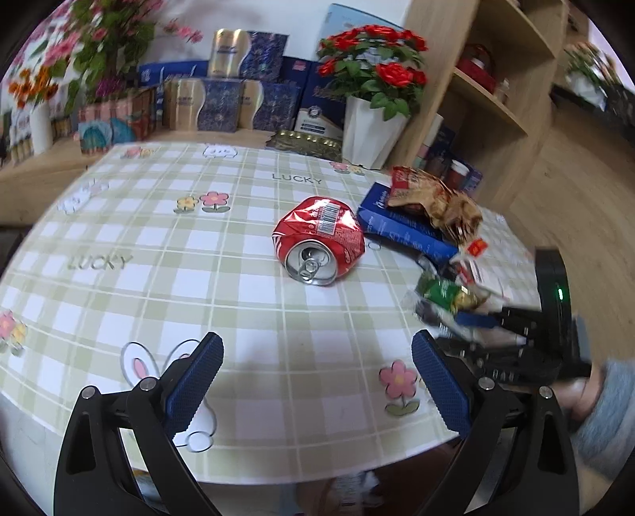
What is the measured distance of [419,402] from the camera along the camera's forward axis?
18.5 cm

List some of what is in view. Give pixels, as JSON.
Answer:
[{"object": "fuzzy grey-blue sleeve", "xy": [607, 413]}]

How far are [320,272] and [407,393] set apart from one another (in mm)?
144

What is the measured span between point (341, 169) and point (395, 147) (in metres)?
0.26

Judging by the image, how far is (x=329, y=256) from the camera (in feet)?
0.73

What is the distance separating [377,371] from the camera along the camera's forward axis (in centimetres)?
20.1

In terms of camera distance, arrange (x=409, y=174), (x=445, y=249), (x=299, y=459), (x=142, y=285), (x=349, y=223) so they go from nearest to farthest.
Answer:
(x=299, y=459) → (x=142, y=285) → (x=349, y=223) → (x=445, y=249) → (x=409, y=174)

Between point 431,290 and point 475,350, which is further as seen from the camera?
point 431,290

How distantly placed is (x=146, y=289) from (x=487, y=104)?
96.3cm

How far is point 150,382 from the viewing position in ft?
0.21

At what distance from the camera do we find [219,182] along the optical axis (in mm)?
348

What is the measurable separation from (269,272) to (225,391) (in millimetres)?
130

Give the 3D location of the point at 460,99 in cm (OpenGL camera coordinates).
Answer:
(61.5, 69.5, -72.3)

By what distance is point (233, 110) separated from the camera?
0.57 metres

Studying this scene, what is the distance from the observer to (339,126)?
748 millimetres

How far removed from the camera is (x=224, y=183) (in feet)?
1.15

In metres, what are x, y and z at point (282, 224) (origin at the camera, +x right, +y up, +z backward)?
(-0.036, 0.043, -0.262)

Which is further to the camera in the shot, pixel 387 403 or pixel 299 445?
pixel 387 403
